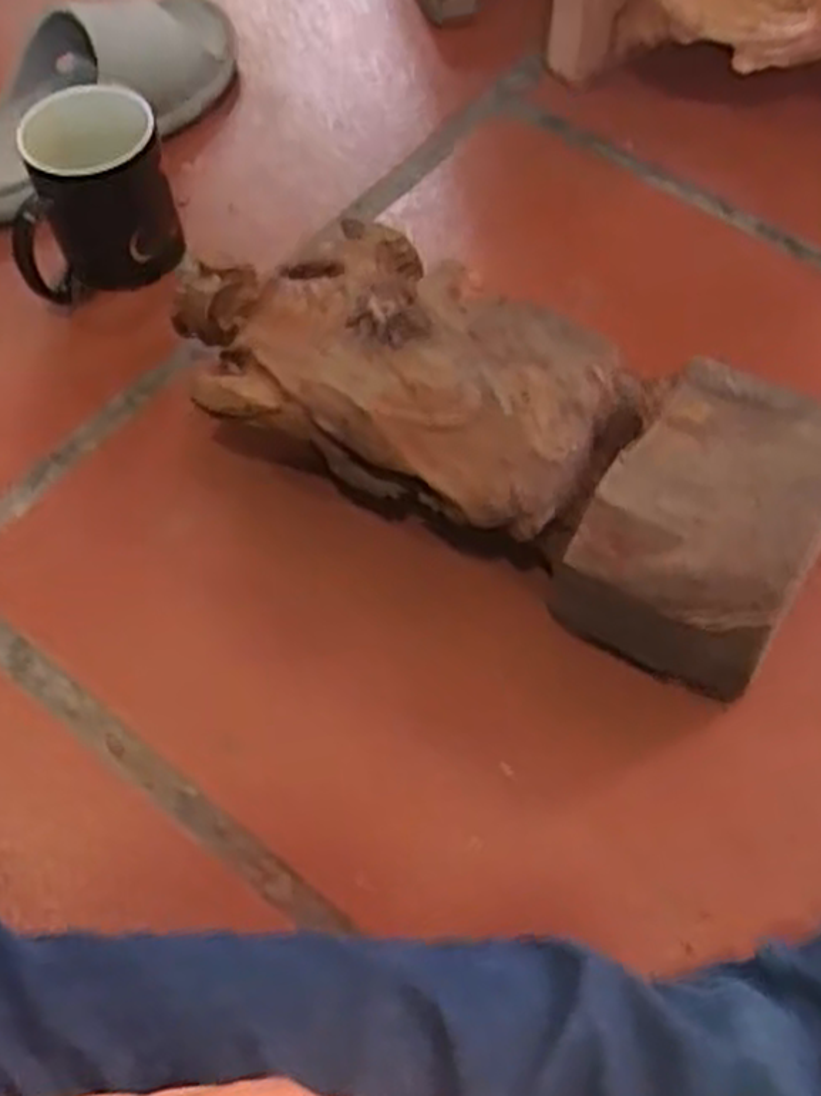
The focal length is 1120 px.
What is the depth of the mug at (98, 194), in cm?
71.0
